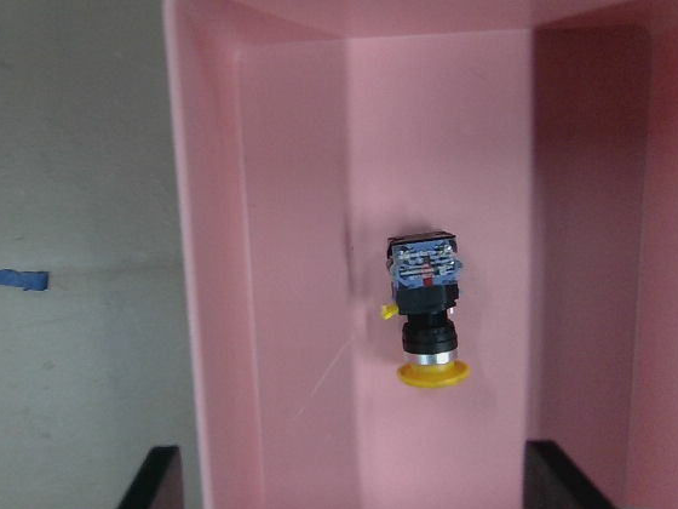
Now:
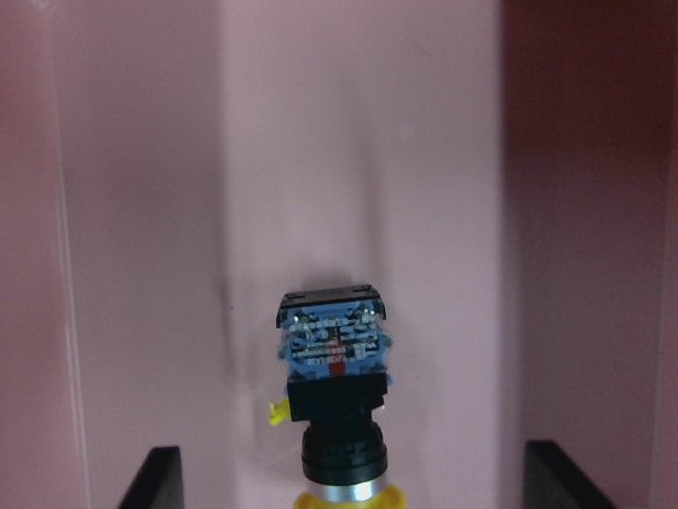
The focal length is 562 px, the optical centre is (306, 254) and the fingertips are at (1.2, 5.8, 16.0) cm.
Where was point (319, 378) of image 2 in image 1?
[416, 288]
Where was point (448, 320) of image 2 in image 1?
[496, 253]
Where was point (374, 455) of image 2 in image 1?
[450, 336]
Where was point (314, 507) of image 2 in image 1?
[410, 371]
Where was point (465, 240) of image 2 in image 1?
[508, 202]
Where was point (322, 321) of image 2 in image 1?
[419, 252]
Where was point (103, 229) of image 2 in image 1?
[269, 199]
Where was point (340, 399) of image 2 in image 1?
[430, 301]
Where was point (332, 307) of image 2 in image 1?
[424, 243]
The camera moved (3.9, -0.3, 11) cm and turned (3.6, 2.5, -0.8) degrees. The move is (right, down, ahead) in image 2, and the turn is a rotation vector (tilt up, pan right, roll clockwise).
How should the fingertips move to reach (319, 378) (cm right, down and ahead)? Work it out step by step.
Same point in image 1: (416, 288)
Lens distortion: small
Corrected for the turn = (416, 288) rotated by (-3.6, -2.5, 0.8) degrees = (391, 325)
Disparity in x = 391 - 319 = 72 px
Pixels from centre = 391 - 306 = 85 px
Depth = (focal length · move right - pixels from centre · move ahead) / disparity = (562 · 3.9 - 85 · 11) / 72 = (2191.8 - 935) / 72 = 1256.8 / 72 = 17.5 cm
Right of the camera = (x - centre x) · depth / focal length = (319 - 306) · 17.5 / 562 = 0.4 cm
Down from the camera = (y - centre y) · depth / focal length = (378 - 254) · 17.5 / 562 = 3.9 cm
Offset = (right, down, depth) - fingertips = (0.4, 3.9, 17.5) - (1.2, 5.8, 16.0) = (-0.8, -1.9, 1.5) cm
Between the fingers? no
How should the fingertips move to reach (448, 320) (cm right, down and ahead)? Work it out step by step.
Same point in image 1: (496, 253)
Lens distortion: small
Corrected for the turn = (496, 253) rotated by (-3.6, -2.5, 0.8) degrees = (469, 291)
Disparity in y = 291 - 320 = -29 px
Pixels from centre = 291 - 254 = 37 px
Depth = (focal length · move down - pixels from centre · move ahead) / disparity = (562 · (-0.3) - 37 · 11) / (-29) = (-168.6 - 407) / (-29) = -575.6 / (-29) = 19.8 cm
Right of the camera = (x - centre x) · depth / focal length = (448 - 306) · 19.8 / 562 = 5.0 cm
Down from the camera = (y - centre y) · depth / focal length = (320 - 254) · 19.8 / 562 = 2.3 cm
Offset = (right, down, depth) - fingertips = (5.0, 2.3, 19.8) - (1.2, 5.8, 16.0) = (3.8, -3.5, 3.8) cm
Between the fingers? no
